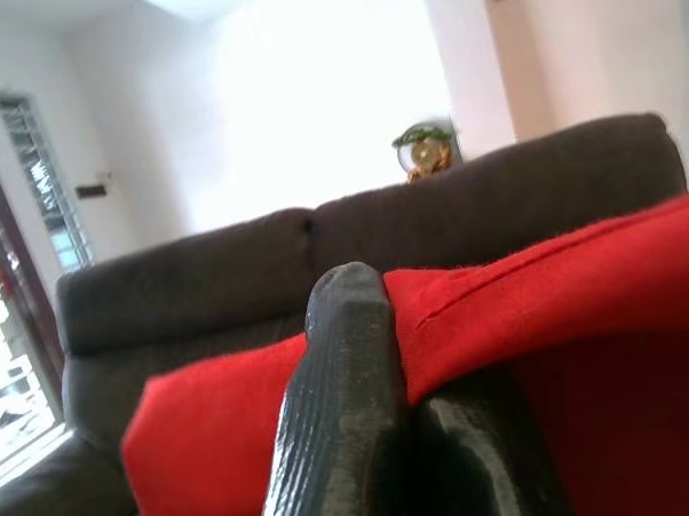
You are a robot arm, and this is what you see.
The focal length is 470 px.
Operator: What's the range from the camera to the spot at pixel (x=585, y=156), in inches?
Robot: 32.8 in
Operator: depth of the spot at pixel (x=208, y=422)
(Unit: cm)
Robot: 9.3 cm
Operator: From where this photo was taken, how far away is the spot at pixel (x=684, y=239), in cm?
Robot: 8.0 cm
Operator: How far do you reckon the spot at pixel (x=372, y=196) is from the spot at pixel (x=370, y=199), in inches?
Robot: 0.4 in
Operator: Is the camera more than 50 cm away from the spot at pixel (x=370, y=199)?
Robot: yes
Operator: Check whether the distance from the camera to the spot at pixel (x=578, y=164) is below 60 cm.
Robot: no
